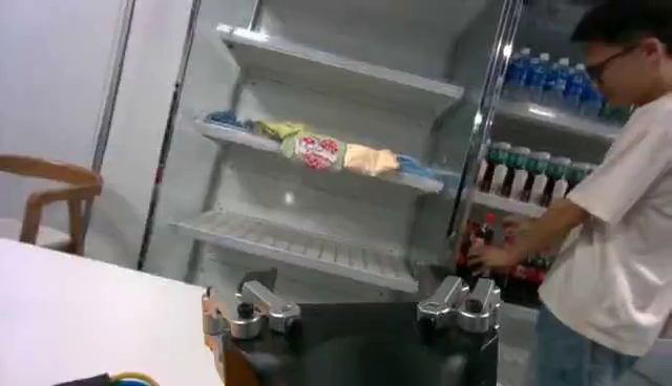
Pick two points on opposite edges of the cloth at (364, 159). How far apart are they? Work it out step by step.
True size ≈ 18.6 cm
Endpoints: (344, 156), (398, 166)
Apparent size = √((398 - 344)² + (166 - 156)²) = 55 px
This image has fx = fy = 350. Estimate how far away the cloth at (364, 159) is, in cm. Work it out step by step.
Depth = focal length · true size / apparent size = 350 · 18.6 / 55 = 118.4 cm
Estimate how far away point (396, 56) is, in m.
1.546
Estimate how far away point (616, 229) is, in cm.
83.0
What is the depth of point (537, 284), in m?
1.241
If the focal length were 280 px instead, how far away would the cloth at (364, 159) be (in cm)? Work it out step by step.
Depth = focal length · true size / apparent size = 280 · 18.6 / 55 = 94.7 cm
